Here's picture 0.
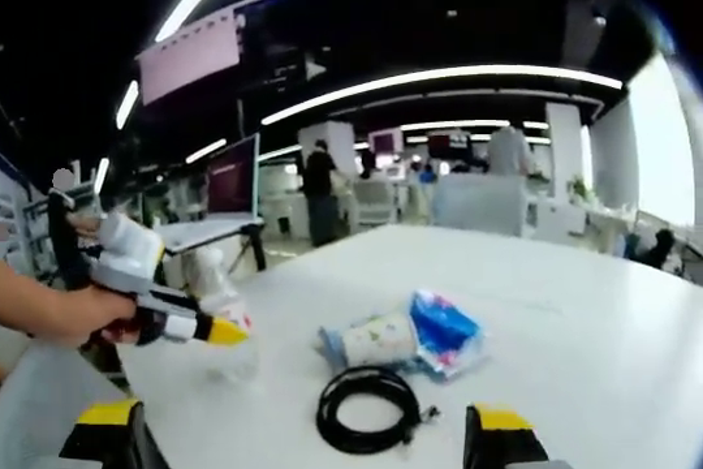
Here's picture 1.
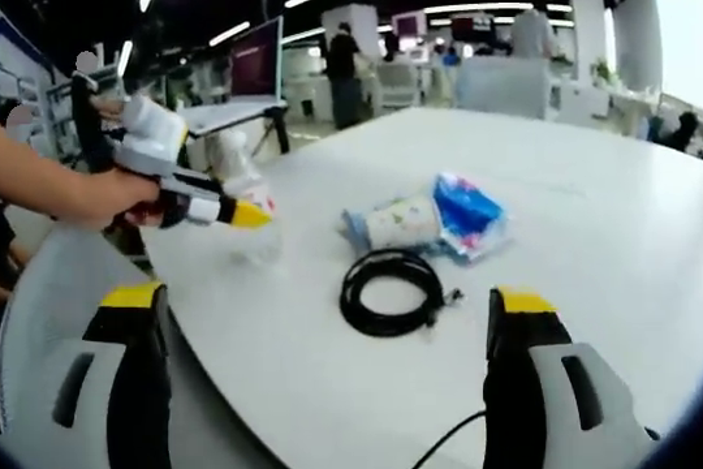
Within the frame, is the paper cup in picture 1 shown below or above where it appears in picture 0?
above
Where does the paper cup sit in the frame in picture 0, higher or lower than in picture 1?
lower
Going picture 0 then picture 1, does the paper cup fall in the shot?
no
